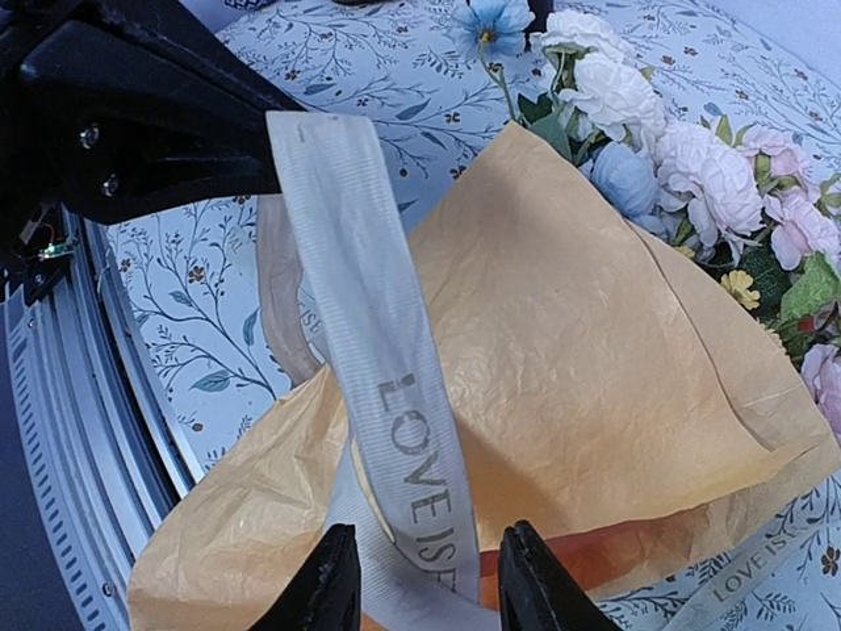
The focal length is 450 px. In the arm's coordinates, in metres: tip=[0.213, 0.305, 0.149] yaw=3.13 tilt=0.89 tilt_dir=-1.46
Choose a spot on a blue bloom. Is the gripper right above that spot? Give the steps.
Blue bloom: pixel (623, 178)
Going straight down, the gripper lands at: (428, 541)
Error right in the image ≈ 0.093 m
Error up in the image ≈ 0.151 m
Image right, in the arm's axes = (cos(yaw), sin(yaw)) = (cos(3.13), sin(3.13)) = (-1.000, 0.012)
Image up, in the arm's axes = (-sin(yaw), cos(yaw)) = (-0.012, -1.000)
Move = error right * image right + error up * image up = 0.093 * (-1.000, 0.012) + 0.151 * (-0.012, -1.000) = (-0.095, -0.150) m
New position = tip + move = (0.213, 0.305) + (-0.095, -0.150) = (0.118, 0.155) m
Distance to move = sqrt((-0.095)^2 + (-0.150)^2) = 0.178 m
Lined up (within 0.02 m)? 0.178 >= 0.02, so no
